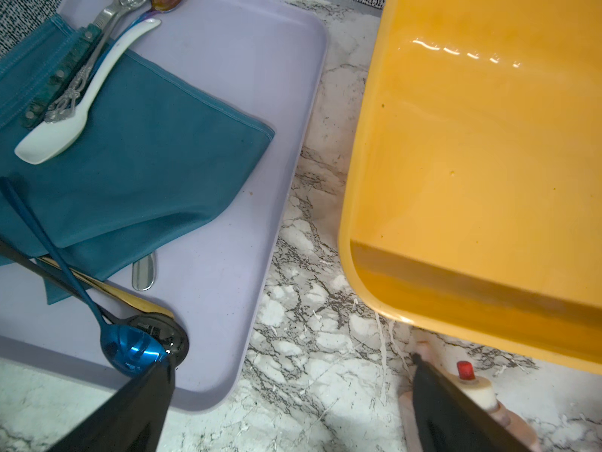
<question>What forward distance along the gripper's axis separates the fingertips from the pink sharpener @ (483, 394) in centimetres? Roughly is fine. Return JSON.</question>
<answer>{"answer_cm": 4}</answer>
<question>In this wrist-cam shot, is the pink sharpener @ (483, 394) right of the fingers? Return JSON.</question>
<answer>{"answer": true}</answer>
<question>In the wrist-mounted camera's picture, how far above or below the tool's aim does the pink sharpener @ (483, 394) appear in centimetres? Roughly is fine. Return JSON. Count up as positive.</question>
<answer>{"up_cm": -7}</answer>
